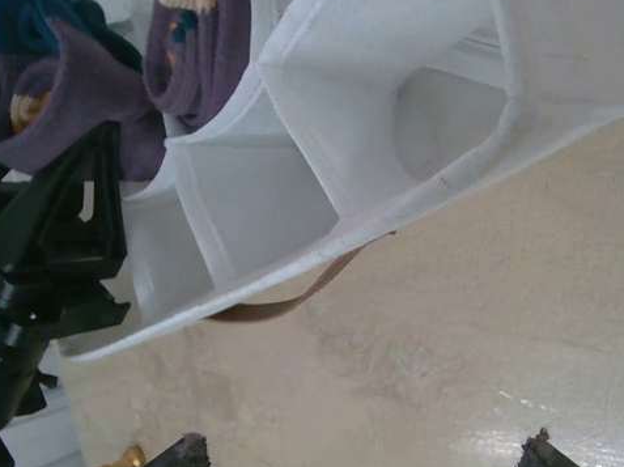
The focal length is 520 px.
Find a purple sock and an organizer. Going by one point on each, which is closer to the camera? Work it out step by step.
Purple sock: at (42, 83), depth ≈ 20.7 cm
Organizer: at (391, 97), depth ≈ 23.2 cm
Comparison: 20.7 < 23.2
Answer: purple sock
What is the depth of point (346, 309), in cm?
29.7
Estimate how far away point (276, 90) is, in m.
0.17
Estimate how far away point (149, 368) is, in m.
0.50
